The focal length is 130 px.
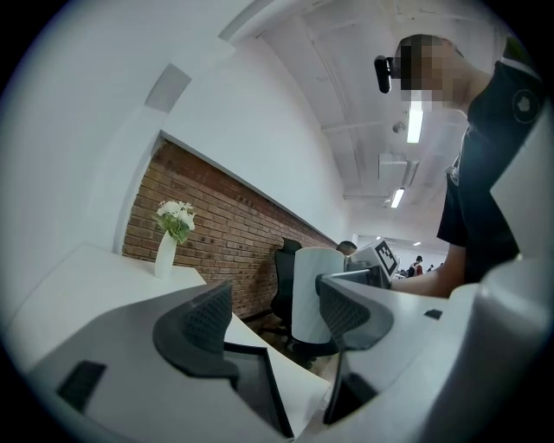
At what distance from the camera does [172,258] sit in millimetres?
438

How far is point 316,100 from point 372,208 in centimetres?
395.9

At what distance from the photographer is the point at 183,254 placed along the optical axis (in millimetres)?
750

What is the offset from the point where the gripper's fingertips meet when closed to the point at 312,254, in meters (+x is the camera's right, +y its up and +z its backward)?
(0.034, 0.012, -0.039)

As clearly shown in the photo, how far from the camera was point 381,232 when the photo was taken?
12.022 feet

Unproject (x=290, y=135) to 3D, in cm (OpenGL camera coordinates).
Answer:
(14.4, 92.1, -127.0)

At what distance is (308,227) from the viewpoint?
2129 millimetres

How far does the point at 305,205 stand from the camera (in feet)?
5.498

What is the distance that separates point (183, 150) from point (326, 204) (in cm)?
224.1

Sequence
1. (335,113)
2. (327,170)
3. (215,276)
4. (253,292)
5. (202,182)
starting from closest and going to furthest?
(202,182)
(215,276)
(253,292)
(335,113)
(327,170)

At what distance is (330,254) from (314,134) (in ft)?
6.887

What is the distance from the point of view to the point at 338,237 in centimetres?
336.9

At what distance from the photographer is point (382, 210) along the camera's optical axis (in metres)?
3.757

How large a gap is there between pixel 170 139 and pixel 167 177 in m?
0.225

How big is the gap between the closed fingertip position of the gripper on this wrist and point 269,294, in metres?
1.677

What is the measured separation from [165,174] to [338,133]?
2.460 meters

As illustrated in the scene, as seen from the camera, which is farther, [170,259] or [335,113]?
[335,113]

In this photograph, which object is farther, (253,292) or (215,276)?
(253,292)

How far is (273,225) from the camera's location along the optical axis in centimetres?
142.0

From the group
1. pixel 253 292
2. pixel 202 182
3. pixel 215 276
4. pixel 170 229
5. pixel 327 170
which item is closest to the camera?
pixel 170 229

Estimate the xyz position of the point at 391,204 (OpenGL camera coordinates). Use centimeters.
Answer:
(315.8, 42.7, -291.7)

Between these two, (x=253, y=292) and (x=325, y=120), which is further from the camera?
(x=325, y=120)

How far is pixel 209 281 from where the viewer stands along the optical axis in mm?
905

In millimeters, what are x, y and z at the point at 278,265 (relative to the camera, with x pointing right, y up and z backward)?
(11, -427, -1193)

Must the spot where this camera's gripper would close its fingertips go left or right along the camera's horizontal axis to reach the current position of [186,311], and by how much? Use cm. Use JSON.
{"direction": "left", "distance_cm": 4.8}

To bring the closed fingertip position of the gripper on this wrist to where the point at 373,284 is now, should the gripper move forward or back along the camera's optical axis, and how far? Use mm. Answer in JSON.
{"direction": "forward", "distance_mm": 27}

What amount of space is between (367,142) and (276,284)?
2.886 meters
